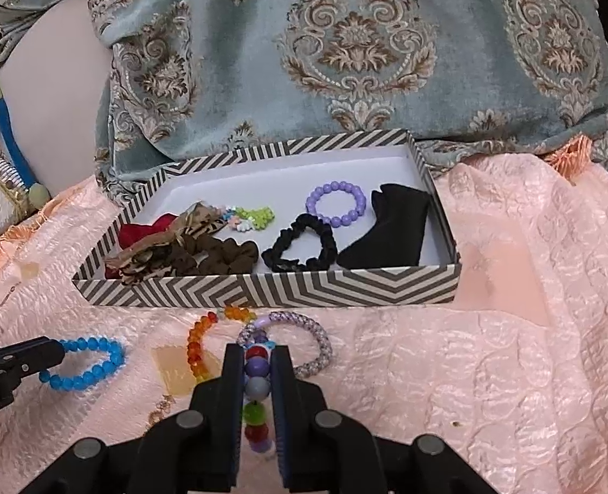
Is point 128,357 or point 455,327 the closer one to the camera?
point 455,327

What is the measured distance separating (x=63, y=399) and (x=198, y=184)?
32.8cm

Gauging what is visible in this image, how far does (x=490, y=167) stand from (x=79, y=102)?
75.5 centimetres

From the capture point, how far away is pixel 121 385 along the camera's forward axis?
0.632 feet

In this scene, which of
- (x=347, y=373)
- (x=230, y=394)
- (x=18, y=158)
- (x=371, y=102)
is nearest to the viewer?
(x=230, y=394)

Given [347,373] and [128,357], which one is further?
[128,357]

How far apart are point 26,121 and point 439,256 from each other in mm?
956

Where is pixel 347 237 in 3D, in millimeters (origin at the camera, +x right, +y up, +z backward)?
(38, 8, -286)

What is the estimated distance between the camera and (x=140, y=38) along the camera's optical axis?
40.6 cm

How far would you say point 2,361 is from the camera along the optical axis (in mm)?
124

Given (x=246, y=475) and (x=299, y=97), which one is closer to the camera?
(x=246, y=475)

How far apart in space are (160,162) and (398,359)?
0.491 metres

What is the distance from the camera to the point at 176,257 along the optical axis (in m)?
0.266

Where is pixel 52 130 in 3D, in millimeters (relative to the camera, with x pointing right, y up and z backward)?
(-593, 302, -600)

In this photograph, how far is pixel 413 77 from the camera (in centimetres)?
36.7

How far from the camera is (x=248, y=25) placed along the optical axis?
0.400 m

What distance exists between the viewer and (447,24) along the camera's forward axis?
31.5 cm

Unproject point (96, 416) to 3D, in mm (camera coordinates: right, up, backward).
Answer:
(-137, -115, -171)

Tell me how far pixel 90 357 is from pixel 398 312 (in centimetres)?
24.0

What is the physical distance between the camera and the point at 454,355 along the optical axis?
0.179 meters

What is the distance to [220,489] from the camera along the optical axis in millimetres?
59

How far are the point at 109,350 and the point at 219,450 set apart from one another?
20.7cm

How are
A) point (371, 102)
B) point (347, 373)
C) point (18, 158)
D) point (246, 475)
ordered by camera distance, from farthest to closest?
point (18, 158) → point (371, 102) → point (347, 373) → point (246, 475)
